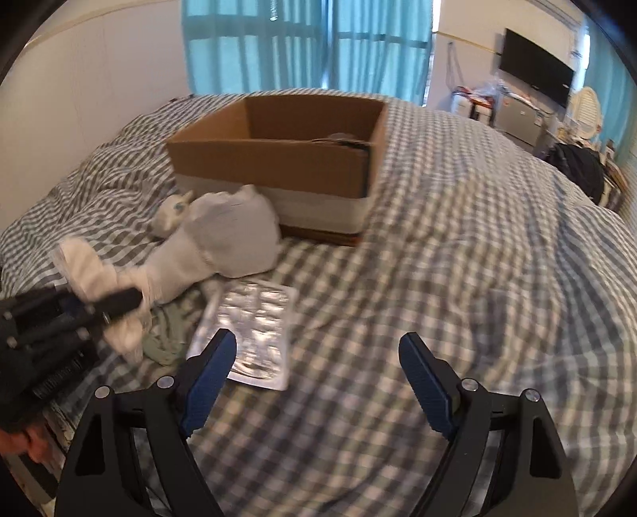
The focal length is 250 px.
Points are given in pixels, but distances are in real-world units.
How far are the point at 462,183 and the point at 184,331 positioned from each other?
0.36 meters

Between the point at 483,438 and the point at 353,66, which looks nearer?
the point at 483,438

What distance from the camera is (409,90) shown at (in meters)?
1.69

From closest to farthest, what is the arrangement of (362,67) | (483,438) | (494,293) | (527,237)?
(483,438), (494,293), (527,237), (362,67)

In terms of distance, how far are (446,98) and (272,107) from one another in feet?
6.72

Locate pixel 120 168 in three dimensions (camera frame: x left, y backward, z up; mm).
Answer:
(414, -357, 207)

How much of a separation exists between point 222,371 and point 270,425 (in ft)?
0.28

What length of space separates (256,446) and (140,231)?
0.951 feet

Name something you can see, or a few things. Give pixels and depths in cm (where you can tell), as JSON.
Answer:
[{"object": "TV", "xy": [535, 76]}, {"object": "open cardboard box", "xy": [278, 159], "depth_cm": 18.5}, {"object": "checked bedspread", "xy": [457, 258], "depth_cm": 21.0}, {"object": "silver blister pack", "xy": [250, 329], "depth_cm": 16.8}, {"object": "pale green hanger", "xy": [167, 337]}, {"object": "white sock", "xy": [222, 241], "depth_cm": 17.3}]

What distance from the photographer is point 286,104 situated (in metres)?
0.30

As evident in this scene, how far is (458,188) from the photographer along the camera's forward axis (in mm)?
268

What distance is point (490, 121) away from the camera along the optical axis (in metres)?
1.21

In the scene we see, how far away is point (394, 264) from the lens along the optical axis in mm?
225

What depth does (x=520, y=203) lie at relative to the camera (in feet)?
0.89

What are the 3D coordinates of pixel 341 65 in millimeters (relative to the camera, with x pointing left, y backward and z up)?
(-218, -1665, 1838)

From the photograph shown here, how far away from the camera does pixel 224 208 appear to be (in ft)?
0.57

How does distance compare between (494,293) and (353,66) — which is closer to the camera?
(494,293)

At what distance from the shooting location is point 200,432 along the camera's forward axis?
0.14 metres
